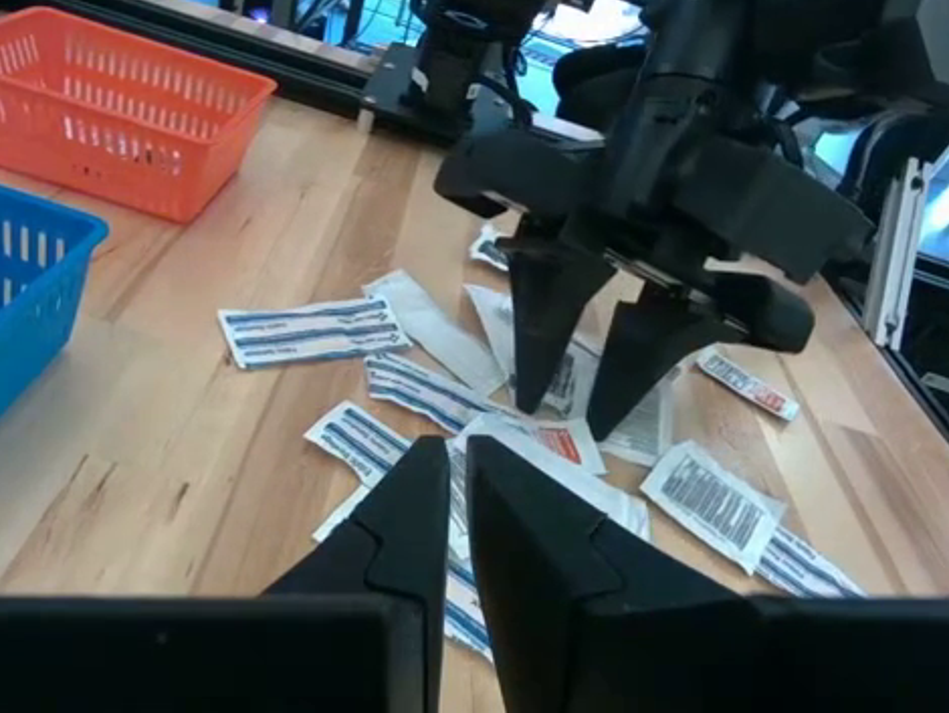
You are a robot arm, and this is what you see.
1. Which way should someone move the orange tray at (97, 110) so it appears centred left-to-right in the photo, with the camera unchanged?
right
2. Horizontally, is the gripper to the left or right of the blue-striped packet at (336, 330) in the frame?
right
3. To land on the orange tray at (97, 110), should the blue-striped packet move up or down on screen?
up
